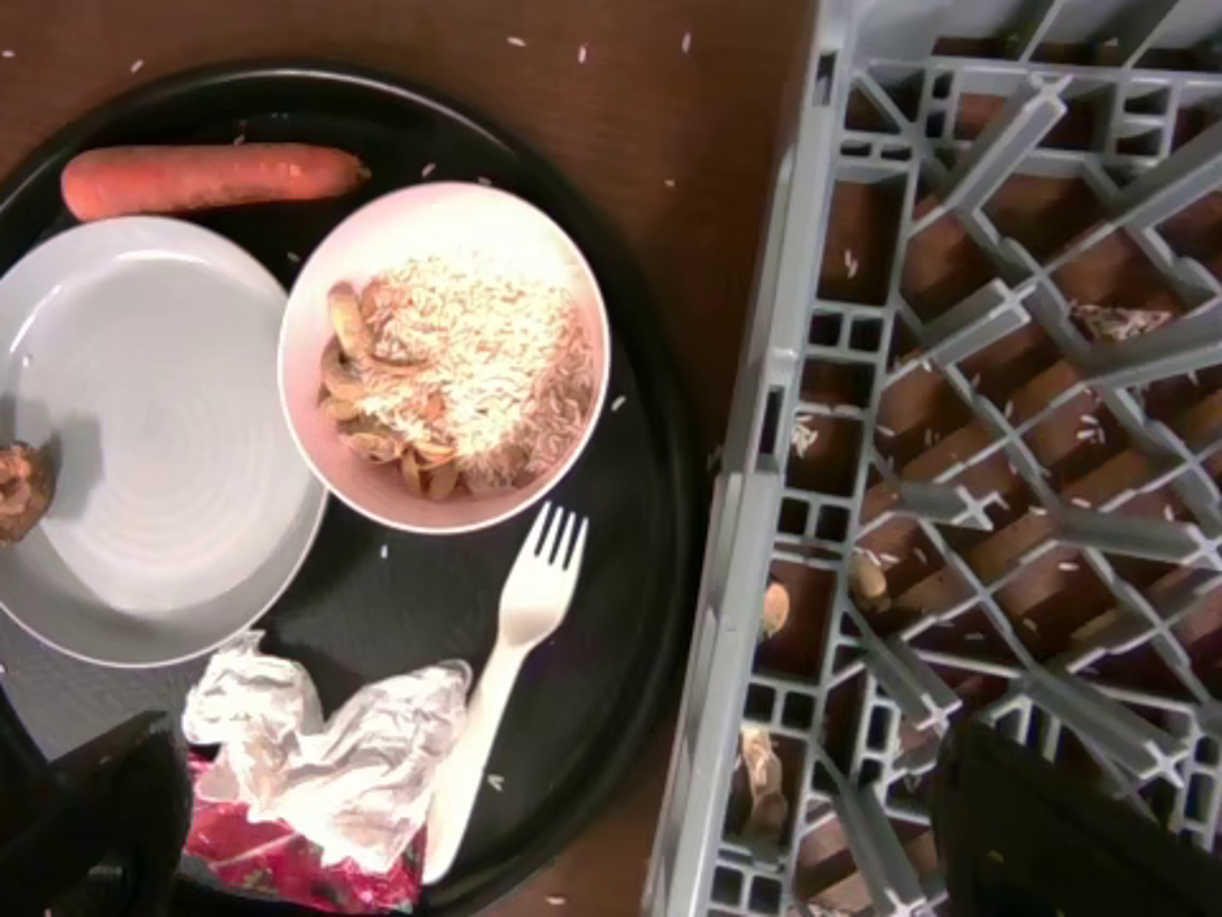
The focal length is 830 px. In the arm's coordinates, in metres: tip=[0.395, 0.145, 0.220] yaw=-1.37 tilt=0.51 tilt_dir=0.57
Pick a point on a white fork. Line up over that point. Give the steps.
White fork: at (505, 676)
Spot straight below the gripper: (666, 578)
Error right in the picture: about -0.061 m
Error up in the picture: about -0.038 m
Picture right, in the arm's axes = (cos(yaw), sin(yaw)) = (cos(-1.37), sin(-1.37)) = (0.199, -0.980)
Picture up, in the arm's axes = (-sin(yaw), cos(yaw)) = (0.980, 0.199)
Move = error right * picture right + error up * picture up = -0.061 * (0.199, -0.980) + (-0.038) * (0.980, 0.199) = (-0.049, 0.052) m
Target = tip + move = (0.395, 0.145) + (-0.049, 0.052) = (0.346, 0.197) m
Distance to move = sqrt((-0.049)^2 + 0.052^2) = 0.071 m
Lined up to begin with (within 0.02 m)? 0.071 >= 0.02, so no
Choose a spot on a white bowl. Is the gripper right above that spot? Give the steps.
White bowl: at (446, 357)
Spot straight below the gripper: (666, 578)
Error right in the picture: about -0.080 m
Error up in the picture: about 0.080 m
Picture right, in the arm's axes = (cos(yaw), sin(yaw)) = (cos(-1.37), sin(-1.37)) = (0.199, -0.980)
Picture up, in the arm's axes = (-sin(yaw), cos(yaw)) = (0.980, 0.199)
Move = error right * picture right + error up * picture up = -0.080 * (0.199, -0.980) + 0.080 * (0.980, 0.199) = (0.062, 0.094) m
Target = tip + move = (0.395, 0.145) + (0.062, 0.094) = (0.457, 0.239) m
Distance to move = sqrt(0.062^2 + 0.094^2) = 0.113 m
Lined up (within 0.02 m)? 0.113 >= 0.02, so no
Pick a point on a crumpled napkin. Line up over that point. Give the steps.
Crumpled napkin: at (327, 752)
Spot straight below the gripper: (666, 578)
Error right in the picture: about -0.134 m
Error up in the picture: about -0.073 m
Picture right, in the arm's axes = (cos(yaw), sin(yaw)) = (cos(-1.37), sin(-1.37)) = (0.199, -0.980)
Picture up, in the arm's axes = (-sin(yaw), cos(yaw)) = (0.980, 0.199)
Move = error right * picture right + error up * picture up = -0.134 * (0.199, -0.980) + (-0.073) * (0.980, 0.199) = (-0.098, 0.117) m
Target = tip + move = (0.395, 0.145) + (-0.098, 0.117) = (0.297, 0.262) m
Distance to move = sqrt((-0.098)^2 + 0.117^2) = 0.153 m
Lined up to begin with (within 0.02 m)? 0.153 >= 0.02, so no
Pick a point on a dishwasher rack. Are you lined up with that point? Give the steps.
Dishwasher rack: at (1065, 383)
Spot straight below the gripper: (666, 578)
Error right in the picture: about 0.137 m
Error up in the picture: about 0.070 m
Picture right, in the arm's axes = (cos(yaw), sin(yaw)) = (cos(-1.37), sin(-1.37)) = (0.199, -0.980)
Picture up, in the arm's axes = (-sin(yaw), cos(yaw)) = (0.980, 0.199)
Move = error right * picture right + error up * picture up = 0.137 * (0.199, -0.980) + 0.070 * (0.980, 0.199) = (0.096, -0.120) m
Target = tip + move = (0.395, 0.145) + (0.096, -0.120) = (0.491, 0.025) m
Distance to move = sqrt(0.096^2 + (-0.120)^2) = 0.154 m
Lined up (within 0.02 m)? 0.154 >= 0.02, so no
